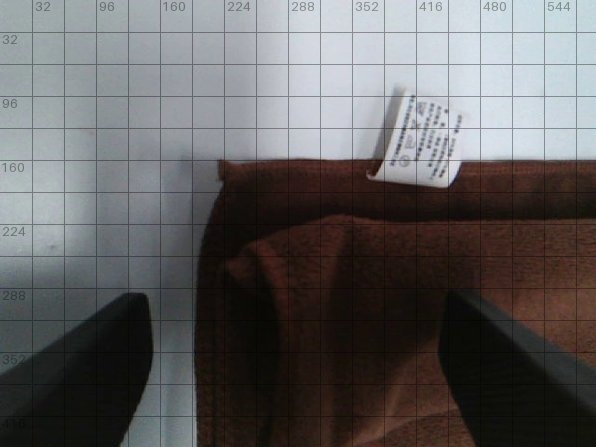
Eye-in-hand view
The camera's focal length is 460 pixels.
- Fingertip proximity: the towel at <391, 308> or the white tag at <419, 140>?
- I'd say the towel.
